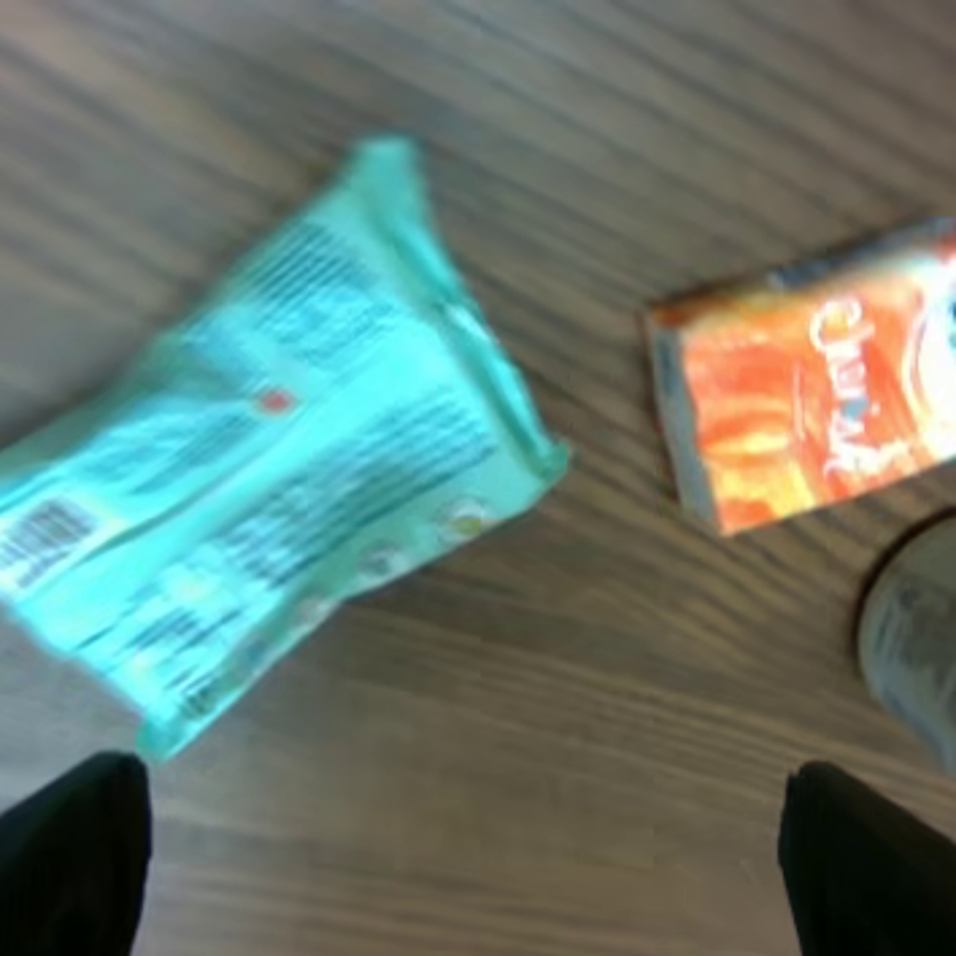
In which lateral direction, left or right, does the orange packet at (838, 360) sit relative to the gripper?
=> right
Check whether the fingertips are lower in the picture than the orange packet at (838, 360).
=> yes
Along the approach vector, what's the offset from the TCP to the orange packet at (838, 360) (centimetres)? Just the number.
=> 11.0
